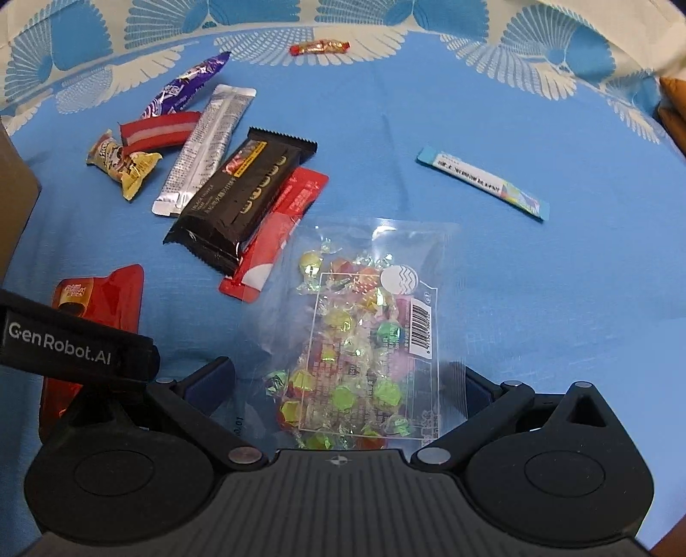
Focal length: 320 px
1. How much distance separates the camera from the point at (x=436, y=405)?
13.9 centimeters
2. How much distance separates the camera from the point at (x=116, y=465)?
4.5 centimeters
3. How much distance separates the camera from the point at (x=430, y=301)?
16.7 centimeters
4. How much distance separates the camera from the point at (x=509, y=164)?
22.7 centimeters
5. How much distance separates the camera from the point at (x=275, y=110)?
24.7 centimeters
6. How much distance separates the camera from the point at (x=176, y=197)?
18.8 centimeters
